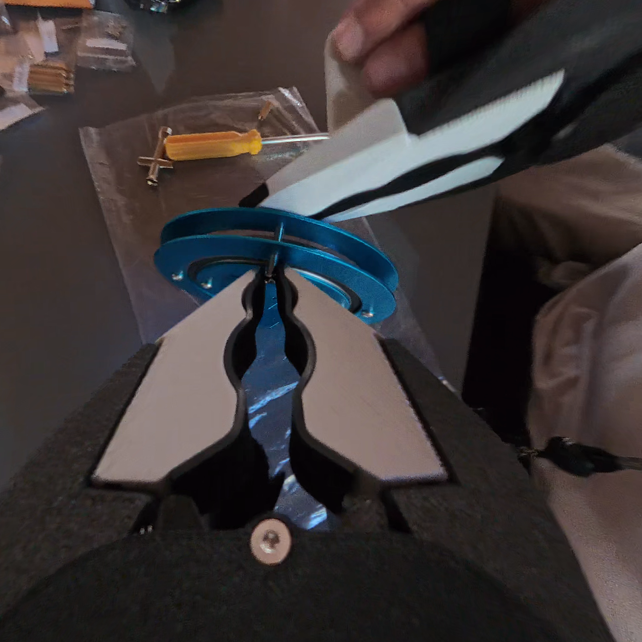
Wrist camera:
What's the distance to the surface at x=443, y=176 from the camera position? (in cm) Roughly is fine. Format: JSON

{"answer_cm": 15}

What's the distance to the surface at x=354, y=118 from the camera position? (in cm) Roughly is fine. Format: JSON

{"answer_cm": 11}

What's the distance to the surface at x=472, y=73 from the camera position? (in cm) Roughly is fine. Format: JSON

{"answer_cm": 10}

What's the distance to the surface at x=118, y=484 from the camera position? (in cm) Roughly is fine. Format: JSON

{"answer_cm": 6}

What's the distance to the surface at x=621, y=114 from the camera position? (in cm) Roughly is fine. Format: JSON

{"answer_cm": 13}

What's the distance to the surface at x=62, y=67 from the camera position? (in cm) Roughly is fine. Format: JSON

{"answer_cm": 26}

